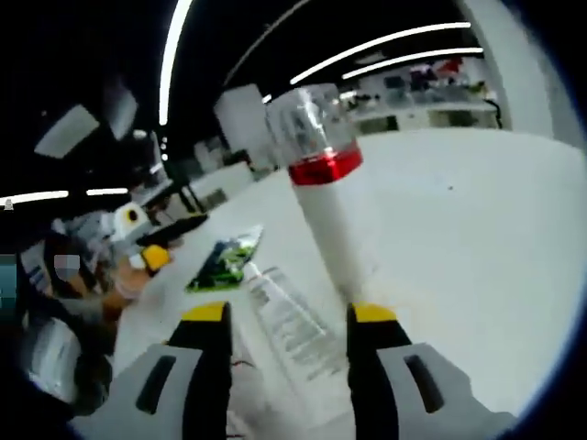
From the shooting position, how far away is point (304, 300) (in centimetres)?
19.0

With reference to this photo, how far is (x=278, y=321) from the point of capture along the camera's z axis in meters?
0.158

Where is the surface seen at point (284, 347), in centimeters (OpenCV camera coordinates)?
(-0.5, 11.6, 14.7)

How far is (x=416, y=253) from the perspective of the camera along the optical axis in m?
0.175

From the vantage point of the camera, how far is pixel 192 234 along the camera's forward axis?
0.563 meters

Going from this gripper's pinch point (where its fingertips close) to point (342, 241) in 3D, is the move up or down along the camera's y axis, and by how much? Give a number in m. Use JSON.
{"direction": "up", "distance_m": 0.042}

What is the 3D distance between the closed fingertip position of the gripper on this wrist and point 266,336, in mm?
78

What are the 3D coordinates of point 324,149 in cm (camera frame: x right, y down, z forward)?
(1.7, -3.5, 9.2)

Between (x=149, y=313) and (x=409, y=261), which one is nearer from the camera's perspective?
(x=409, y=261)

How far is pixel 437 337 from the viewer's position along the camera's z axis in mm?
94

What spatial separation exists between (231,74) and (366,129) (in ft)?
10.622

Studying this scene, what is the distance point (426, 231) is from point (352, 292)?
140 mm

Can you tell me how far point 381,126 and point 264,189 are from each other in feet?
7.915

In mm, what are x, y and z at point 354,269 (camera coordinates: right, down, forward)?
(41, 32, 118)

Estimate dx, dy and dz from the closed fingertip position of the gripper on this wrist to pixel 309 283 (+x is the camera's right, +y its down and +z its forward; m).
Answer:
(0.010, 0.017, 0.081)

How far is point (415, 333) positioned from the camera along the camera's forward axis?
0.109 metres

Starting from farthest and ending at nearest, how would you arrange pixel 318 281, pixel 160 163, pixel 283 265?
pixel 160 163 → pixel 283 265 → pixel 318 281

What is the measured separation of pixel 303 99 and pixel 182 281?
0.367m

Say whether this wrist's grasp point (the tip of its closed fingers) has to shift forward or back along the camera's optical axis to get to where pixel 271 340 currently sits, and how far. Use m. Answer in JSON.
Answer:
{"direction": "forward", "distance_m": 0.032}

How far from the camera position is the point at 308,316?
0.170 m

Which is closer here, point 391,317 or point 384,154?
point 391,317

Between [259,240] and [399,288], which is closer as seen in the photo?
[399,288]

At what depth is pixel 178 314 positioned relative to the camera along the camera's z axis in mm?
238

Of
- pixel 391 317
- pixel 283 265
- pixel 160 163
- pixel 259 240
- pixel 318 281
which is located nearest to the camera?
pixel 391 317

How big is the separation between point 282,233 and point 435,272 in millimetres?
246

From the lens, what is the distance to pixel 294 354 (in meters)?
0.138

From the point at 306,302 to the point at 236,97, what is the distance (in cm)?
503.7
